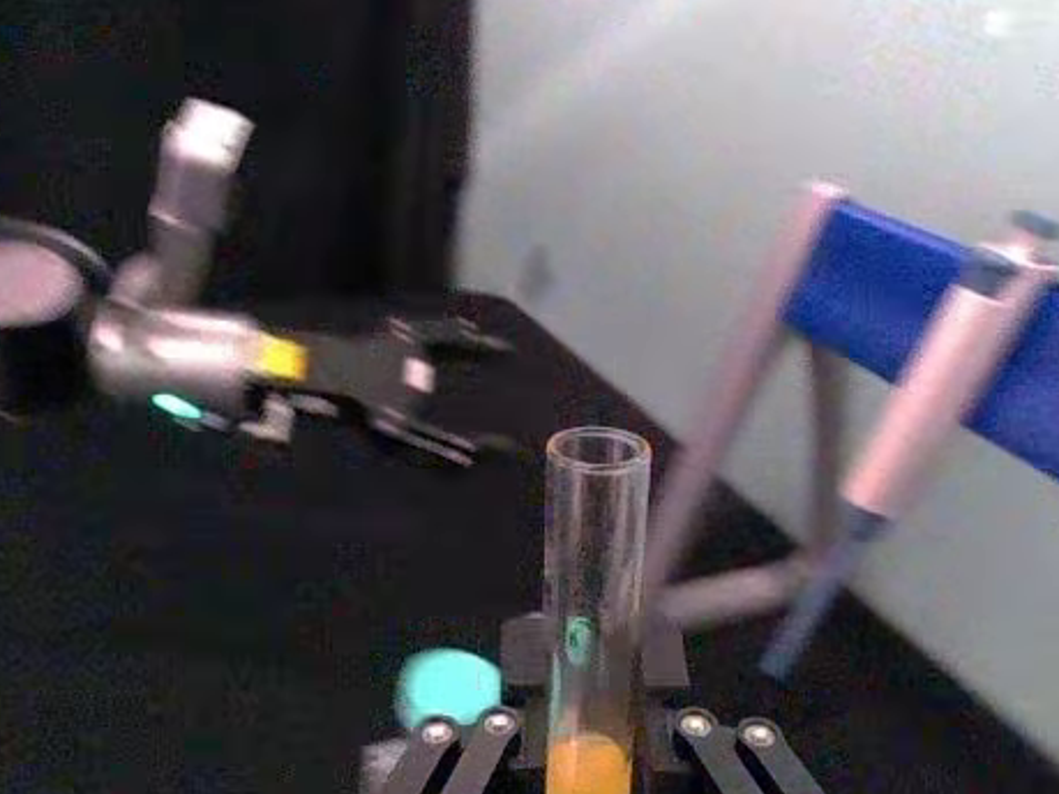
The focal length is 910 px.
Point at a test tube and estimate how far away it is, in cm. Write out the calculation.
Position in the image: (596, 490)
Edges: (547, 627), (639, 631)
Size in the image = sqrt((639 - 547)^2 + (631 - 627)^2) = 92 px
Physical size: about 1.4 cm
Distance from the camera = focal length * physical size / size in the image = 910 * 1.4 / 92 = 13.8 cm
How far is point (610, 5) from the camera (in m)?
0.808
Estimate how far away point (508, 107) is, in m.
1.003
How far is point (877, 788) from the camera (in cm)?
45.7
